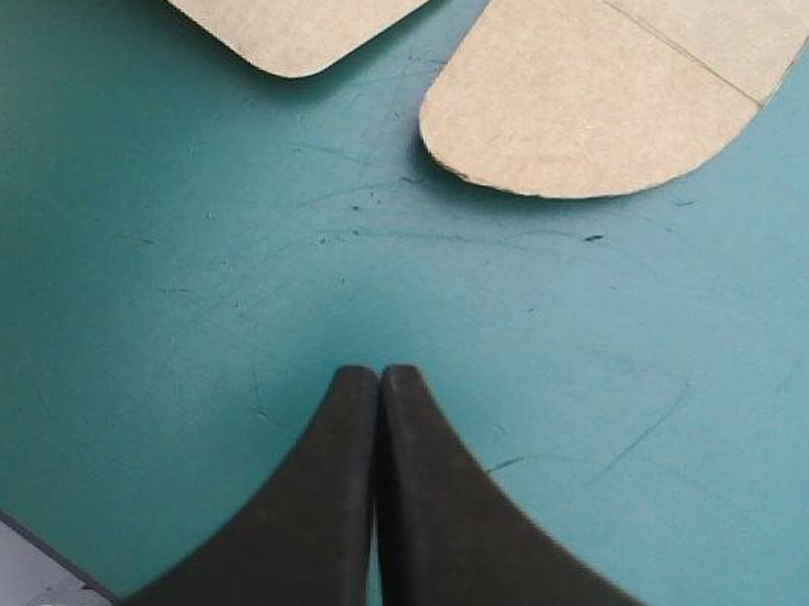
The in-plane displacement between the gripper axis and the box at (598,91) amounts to 8 cm to the right and 2 cm up.
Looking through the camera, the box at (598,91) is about 26 cm away.
